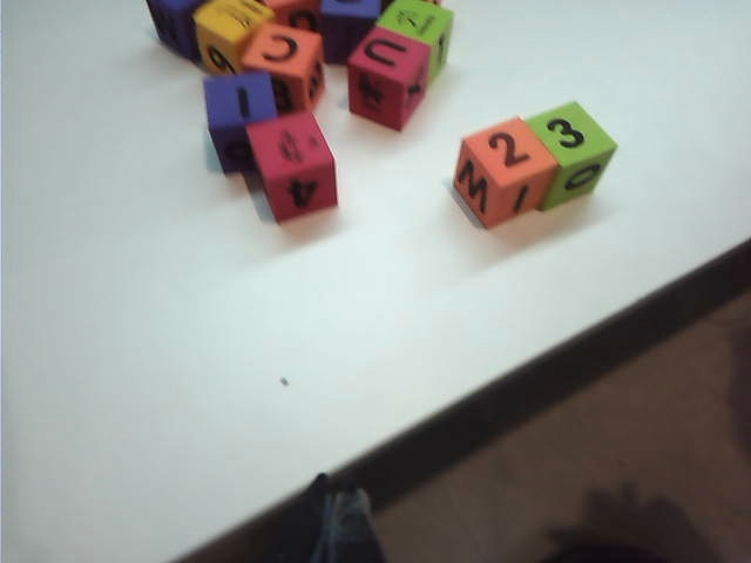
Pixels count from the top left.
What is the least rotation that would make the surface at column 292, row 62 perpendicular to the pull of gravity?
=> ~1°.
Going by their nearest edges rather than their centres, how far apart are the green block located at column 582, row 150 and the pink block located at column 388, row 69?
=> ~3.7 inches.
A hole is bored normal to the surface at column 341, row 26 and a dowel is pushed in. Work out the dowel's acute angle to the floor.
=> ~0°.
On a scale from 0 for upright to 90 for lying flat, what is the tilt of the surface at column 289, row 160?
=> ~88°.
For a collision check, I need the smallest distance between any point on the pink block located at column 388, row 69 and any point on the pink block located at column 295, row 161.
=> ~2.4 inches.
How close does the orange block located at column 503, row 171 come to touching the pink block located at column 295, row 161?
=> ~3.6 inches.
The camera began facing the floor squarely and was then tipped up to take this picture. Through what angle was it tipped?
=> ~29°.
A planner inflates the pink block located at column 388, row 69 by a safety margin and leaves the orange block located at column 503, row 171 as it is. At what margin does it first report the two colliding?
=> ~2.7 inches.
